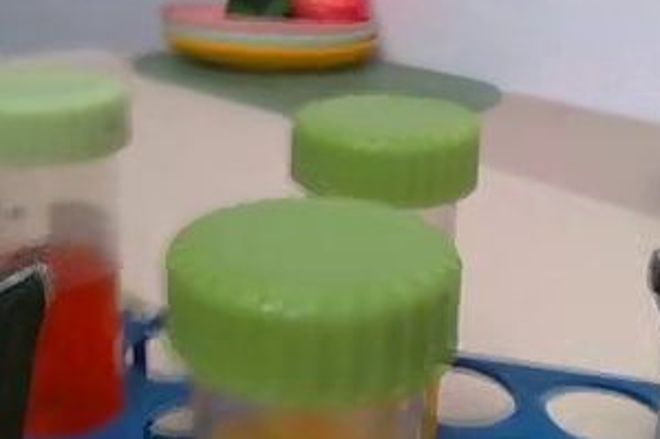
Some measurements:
Q: Could you estimate how far the green cap at (310, 301) is from the camera? Round it.
A: 4 inches
Q: Across, is the green cap at (310, 301) bigger than 1.8 inches?
A: no
